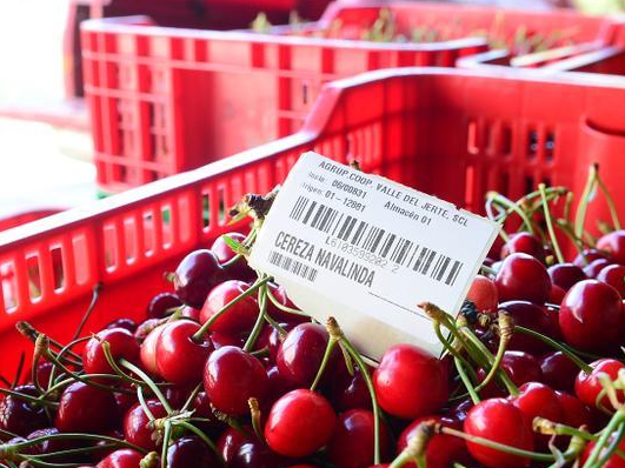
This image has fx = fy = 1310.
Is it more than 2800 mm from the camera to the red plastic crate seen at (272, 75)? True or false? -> False
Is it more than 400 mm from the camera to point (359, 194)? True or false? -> True
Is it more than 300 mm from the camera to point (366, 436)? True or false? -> True
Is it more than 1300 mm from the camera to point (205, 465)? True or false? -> False
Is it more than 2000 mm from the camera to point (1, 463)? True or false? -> False
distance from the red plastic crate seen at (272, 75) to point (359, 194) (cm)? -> Looks like 57.8 cm.
